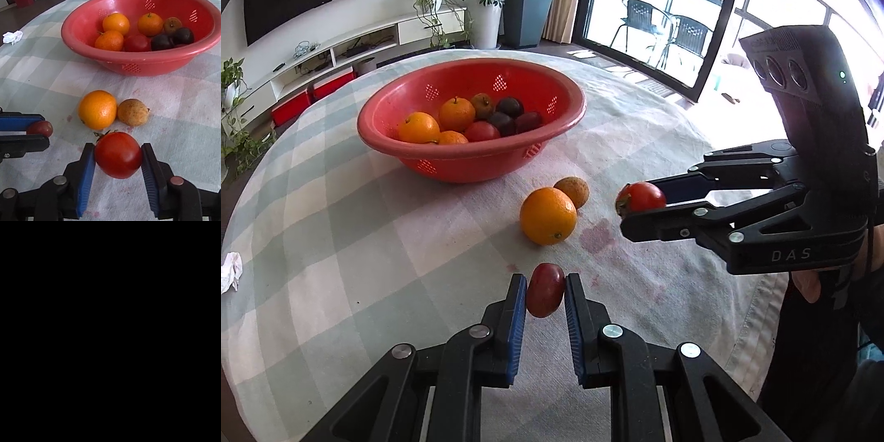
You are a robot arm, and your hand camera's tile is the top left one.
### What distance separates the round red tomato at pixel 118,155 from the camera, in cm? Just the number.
10.4

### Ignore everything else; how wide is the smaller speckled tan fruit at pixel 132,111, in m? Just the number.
0.029

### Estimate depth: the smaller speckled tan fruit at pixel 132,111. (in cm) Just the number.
15.0

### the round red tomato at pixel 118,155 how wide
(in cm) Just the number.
3.1

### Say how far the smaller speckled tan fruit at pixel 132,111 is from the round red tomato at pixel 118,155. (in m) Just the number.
0.054

